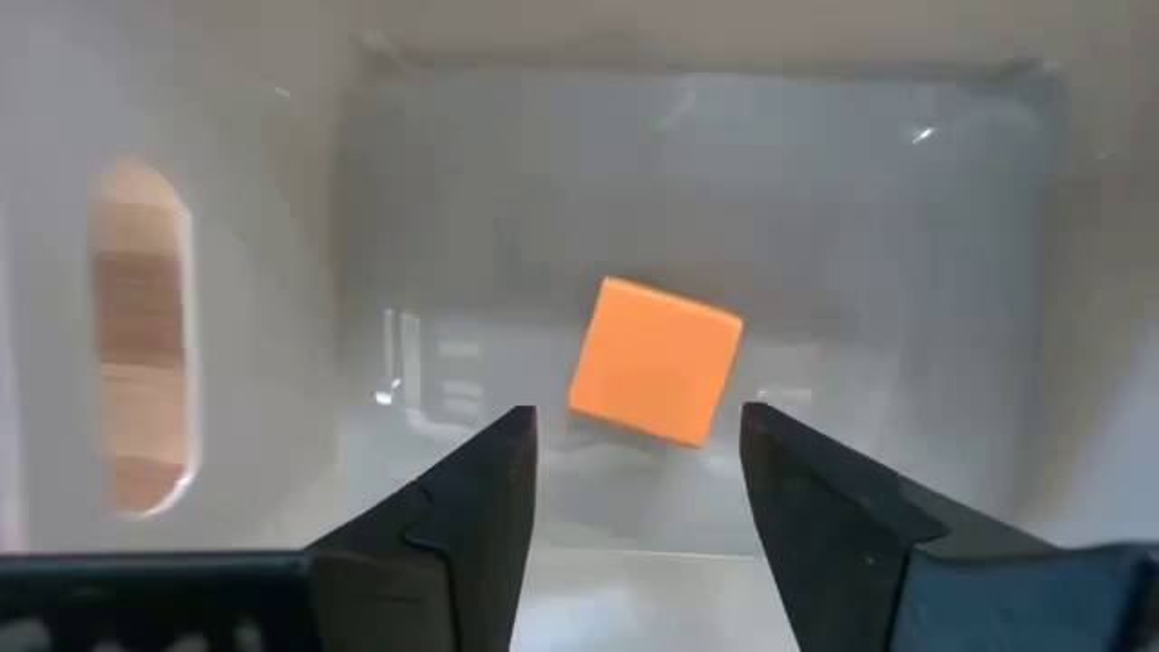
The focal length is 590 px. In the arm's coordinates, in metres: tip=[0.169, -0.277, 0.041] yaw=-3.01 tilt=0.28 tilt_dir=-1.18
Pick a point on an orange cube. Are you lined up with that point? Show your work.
Orange cube: pixel (654, 361)
Going straight down, the gripper lands at: (646, 405)
Offset right in the image ≈ 0.002 m
Offset up in the image ≈ 0.009 m
Image right, in the arm's axes = (cos(yaw), sin(yaw)) = (cos(-3.01), sin(-3.01)) = (-0.991, -0.131)
Image up, in the arm's axes = (-sin(yaw), cos(yaw)) = (0.131, -0.991)
Move = offset right × image right + offset up × image up = 0.002 × (-0.991, -0.131) + 0.009 × (0.131, -0.991) = (-0.001, -0.009) m
Goal = tip + move = (0.169, -0.277) + (-0.001, -0.009) = (0.168, -0.286) m
Length of the move = √((-0.001)² + (-0.009)²) = 0.009 m
Lined up (within 0.02 m)? 0.009 < 0.02, so yes
